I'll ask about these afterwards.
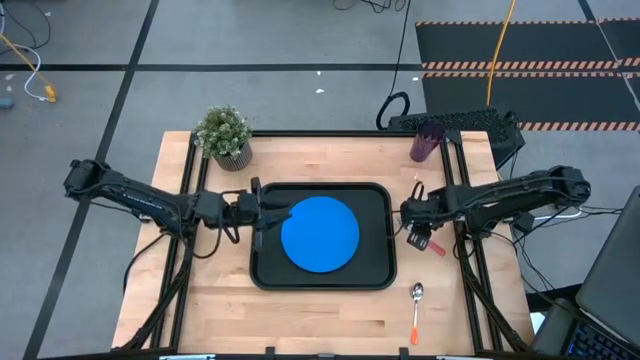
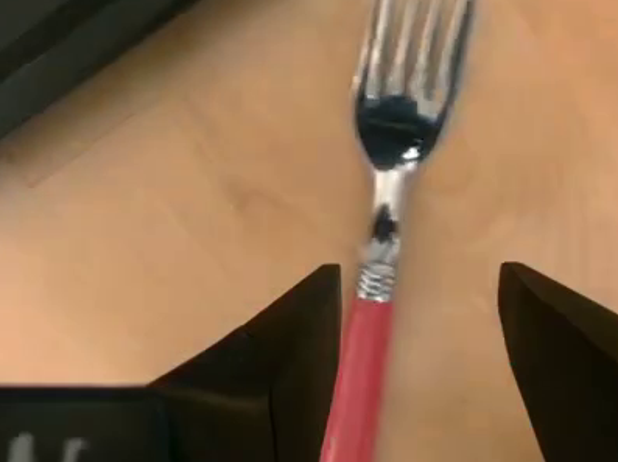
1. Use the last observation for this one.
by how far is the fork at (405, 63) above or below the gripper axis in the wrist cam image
Looks like 4.4 cm up.
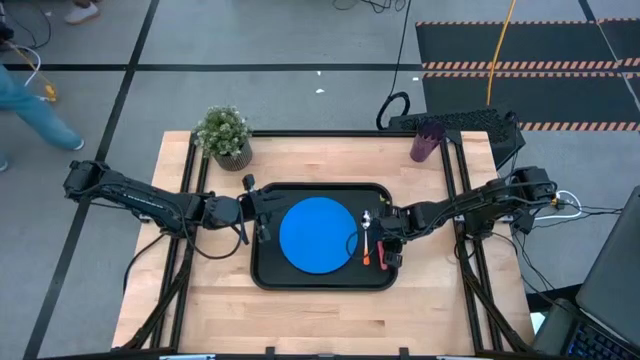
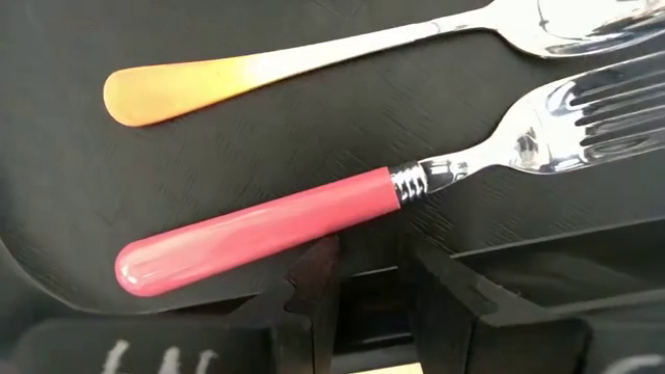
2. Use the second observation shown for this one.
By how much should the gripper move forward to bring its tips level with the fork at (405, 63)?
Approximately 3.5 cm.
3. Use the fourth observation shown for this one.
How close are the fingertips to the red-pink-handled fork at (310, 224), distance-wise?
Close to 2.5 cm.
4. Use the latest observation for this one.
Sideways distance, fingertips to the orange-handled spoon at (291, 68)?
Maybe 2.3 cm to the left.
